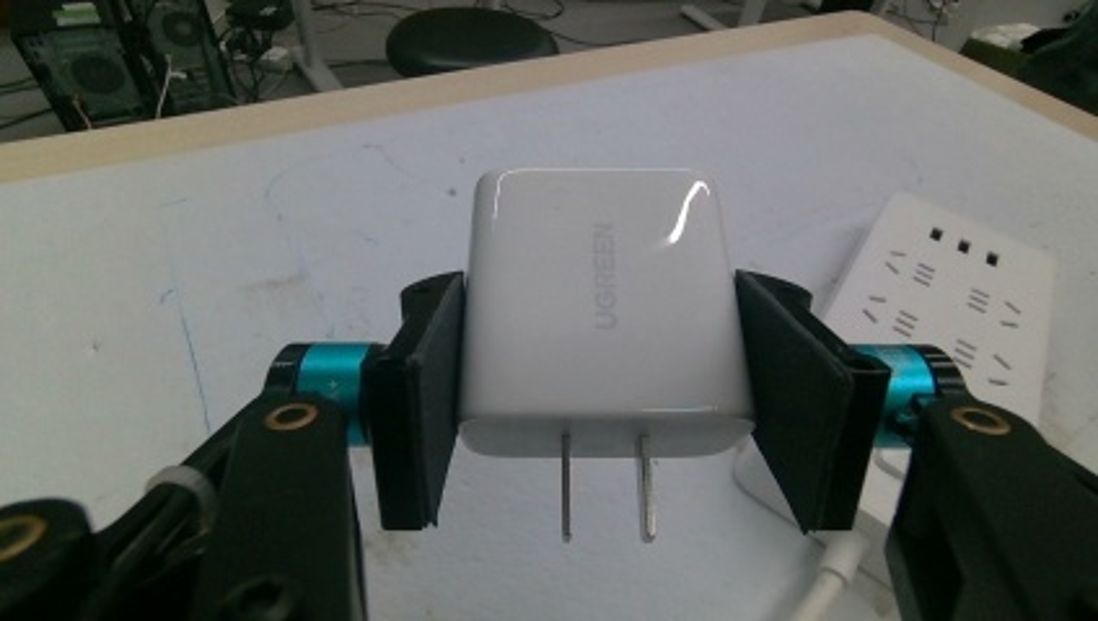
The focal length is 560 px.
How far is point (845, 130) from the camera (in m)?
0.43
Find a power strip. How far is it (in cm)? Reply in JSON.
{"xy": [946, 285], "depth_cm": 26.8}
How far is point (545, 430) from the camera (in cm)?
9.1
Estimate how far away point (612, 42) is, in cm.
214.4
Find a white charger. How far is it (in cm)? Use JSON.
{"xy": [604, 371], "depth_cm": 9.1}
